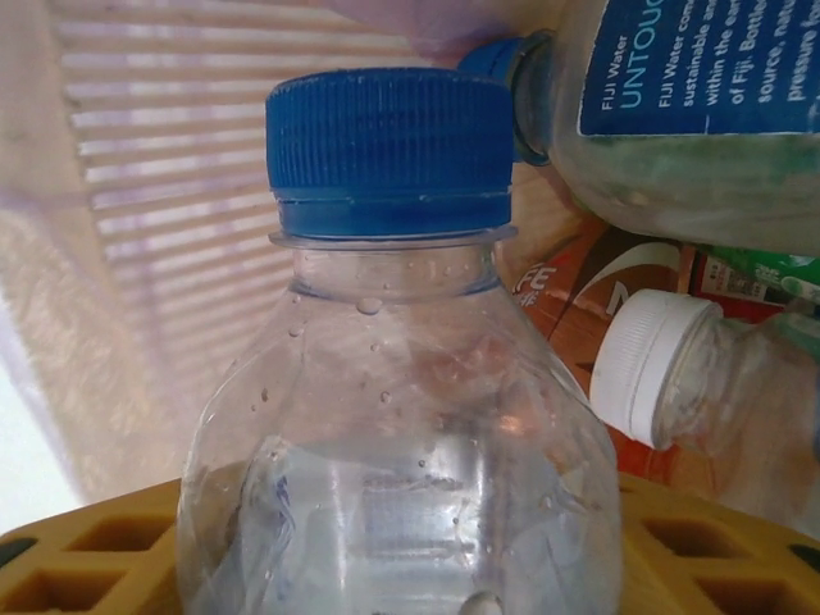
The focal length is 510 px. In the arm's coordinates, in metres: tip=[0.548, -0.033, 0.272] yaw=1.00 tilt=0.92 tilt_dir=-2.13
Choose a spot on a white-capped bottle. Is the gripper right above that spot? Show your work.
White-capped bottle: pixel (666, 372)
Spot straight below the gripper: (599, 374)
Error right in the image ~ 0.014 m
Error up in the image ~ 0.006 m
Image right, in the arm's axes = (cos(yaw), sin(yaw)) = (cos(1.00), sin(1.00)) = (0.540, 0.841)
Image up, in the arm's axes = (-sin(yaw), cos(yaw)) = (-0.841, 0.540)
Move = error right * image right + error up * image up = 0.014 * (0.540, 0.841) + 0.006 * (-0.841, 0.540) = (0.003, 0.015) m
New position = tip + move = (0.548, -0.033) + (0.003, 0.015) = (0.551, -0.018) m
Length of the move = sqrt(0.003**2 + 0.015**2) = 0.015 m
Lined up (within 0.02 m)? 0.015 < 0.02, so yes
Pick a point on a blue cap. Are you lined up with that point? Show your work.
Blue cap: pixel (390, 154)
Spot straight below the gripper: (599, 374)
Error right in the image ~ 0.006 m, ignoring height (the point only appears left of the landing spot because of the viewpoint)
Error up in the image ~ 0.062 m
Image right, in the arm's axes = (cos(yaw), sin(yaw)) = (cos(1.00), sin(1.00)) = (0.540, 0.841)
Image up, in the arm's axes = (-sin(yaw), cos(yaw)) = (-0.841, 0.540)
Move = error right * image right + error up * image up = 0.006 * (0.540, 0.841) + 0.062 * (-0.841, 0.540) = (-0.049, 0.039) m
New position = tip + move = (0.548, -0.033) + (-0.049, 0.039) = (0.499, 0.006) m
Length of the move = sqrt((-0.049)**2 + 0.039**2) = 0.063 m
Lined up (within 0.02 m)? 0.063 >= 0.02, so no
